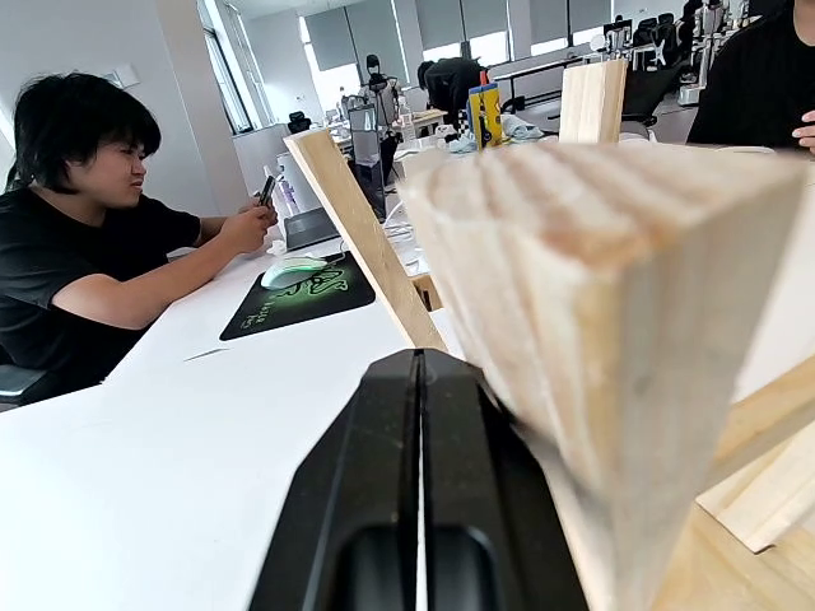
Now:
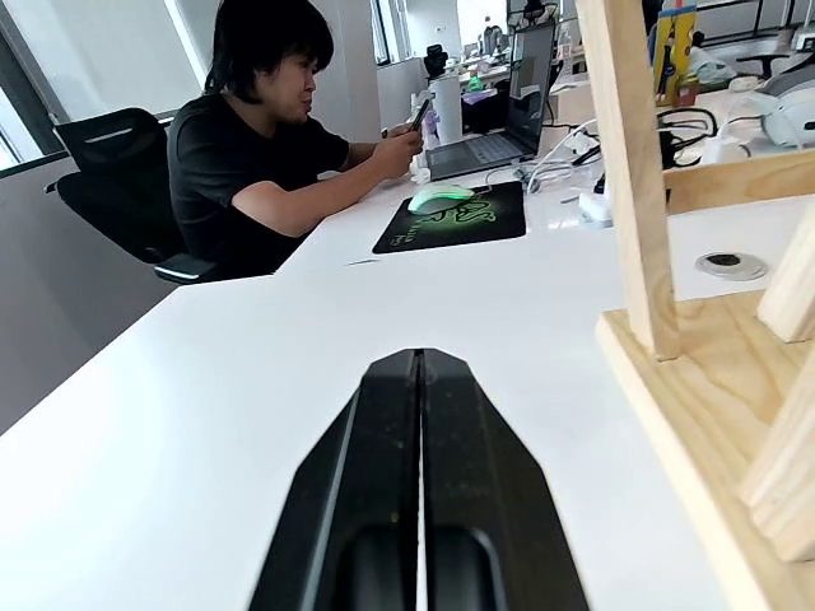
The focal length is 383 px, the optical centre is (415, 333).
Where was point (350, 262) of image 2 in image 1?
[193, 356]
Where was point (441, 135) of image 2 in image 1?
[299, 203]
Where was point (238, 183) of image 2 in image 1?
[59, 281]
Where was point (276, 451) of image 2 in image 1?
out of view
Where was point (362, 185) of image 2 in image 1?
[212, 263]
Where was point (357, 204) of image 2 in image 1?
[210, 283]
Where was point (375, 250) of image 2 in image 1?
[223, 336]
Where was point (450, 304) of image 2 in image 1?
[296, 392]
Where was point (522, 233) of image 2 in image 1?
[372, 300]
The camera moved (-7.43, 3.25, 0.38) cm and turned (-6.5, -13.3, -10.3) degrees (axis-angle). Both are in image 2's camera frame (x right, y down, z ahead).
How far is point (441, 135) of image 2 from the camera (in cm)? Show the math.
Same point in image 1: (299, 203)
Lens distortion: small
With the camera's turn undone = (299, 203) rotated by (6.5, 13.3, 10.3) degrees = (417, 147)
Shift in x = 417 - 441 = -24 px
Pixels from centre = 417 - 415 = 2 px
Depth = (focal length * move right - pixels from centre * move ahead) / shift = (383 * (-7.43) - 2 * 0.38) / (-24) = (-2845.69 - 0.76) / (-24) = -2846.45 / (-24) = 118.6 cm
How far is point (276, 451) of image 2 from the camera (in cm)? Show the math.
Same point in image 1: out of view, so can't triangulate
Depth ~ 30.7 cm
